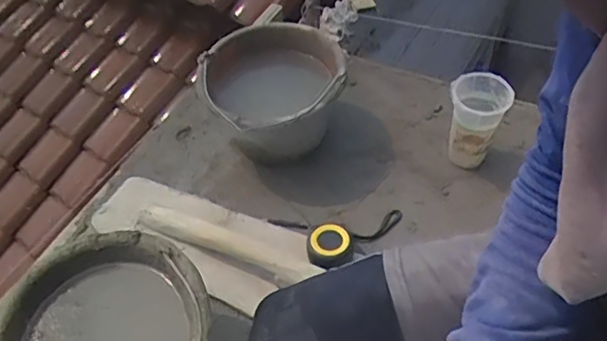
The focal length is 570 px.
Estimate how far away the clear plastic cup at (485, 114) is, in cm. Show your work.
Endpoints: (475, 71), (475, 168)
Actual size ≈ 16.2 cm
Size in the image = 168 - 71 = 97 px
Distance = focal length × actual size / size in the image = 570 × 16.2 / 97 = 95.2 cm
